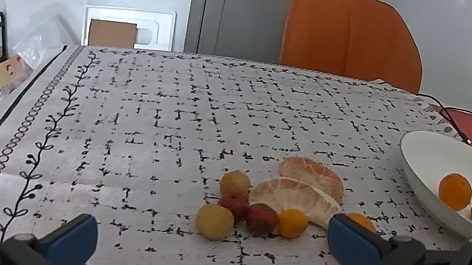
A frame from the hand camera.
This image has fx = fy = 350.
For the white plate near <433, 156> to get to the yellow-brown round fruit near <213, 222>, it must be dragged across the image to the left.
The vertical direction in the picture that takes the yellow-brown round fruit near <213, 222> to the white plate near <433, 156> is up.
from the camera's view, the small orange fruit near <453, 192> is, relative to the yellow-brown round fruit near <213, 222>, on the right.
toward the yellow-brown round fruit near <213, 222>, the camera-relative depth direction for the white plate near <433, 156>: closer
